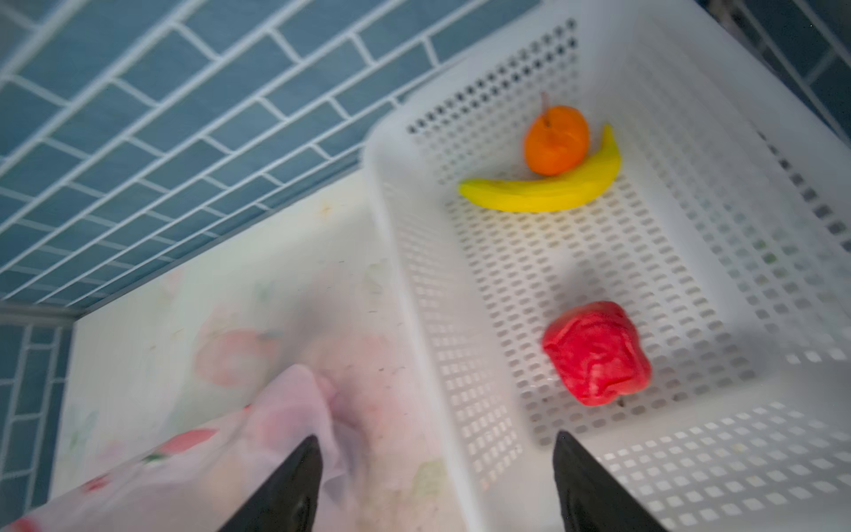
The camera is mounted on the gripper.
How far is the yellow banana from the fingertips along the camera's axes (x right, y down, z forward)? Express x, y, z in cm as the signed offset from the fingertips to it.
12.5, -12.5, 18.4
